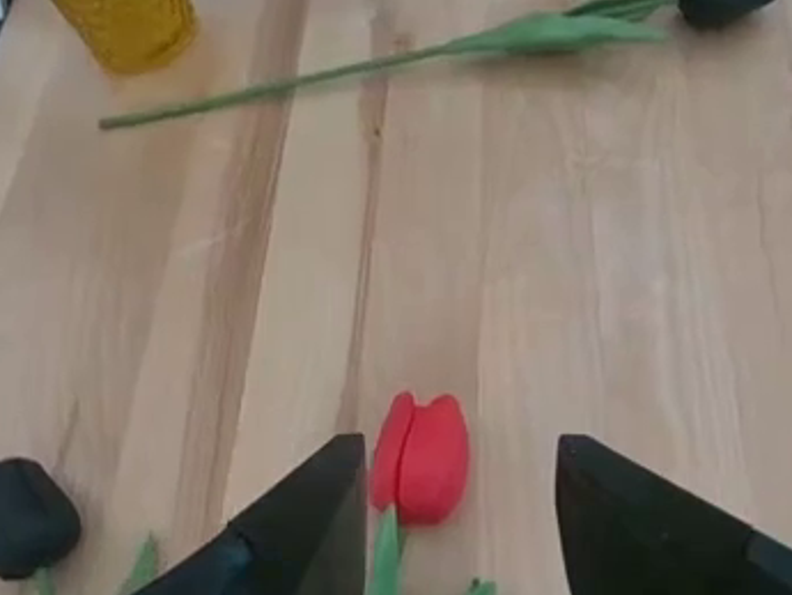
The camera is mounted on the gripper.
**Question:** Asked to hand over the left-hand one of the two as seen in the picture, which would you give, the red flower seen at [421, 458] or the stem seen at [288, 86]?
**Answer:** the stem

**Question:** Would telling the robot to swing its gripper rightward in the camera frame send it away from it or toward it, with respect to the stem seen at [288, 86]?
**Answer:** away from it

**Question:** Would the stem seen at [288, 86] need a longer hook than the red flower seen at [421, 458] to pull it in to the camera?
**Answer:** yes

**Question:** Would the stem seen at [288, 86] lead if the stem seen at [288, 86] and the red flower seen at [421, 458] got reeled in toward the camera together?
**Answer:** no

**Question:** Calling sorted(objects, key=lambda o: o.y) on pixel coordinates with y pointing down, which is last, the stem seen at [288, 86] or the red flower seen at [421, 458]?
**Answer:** the red flower

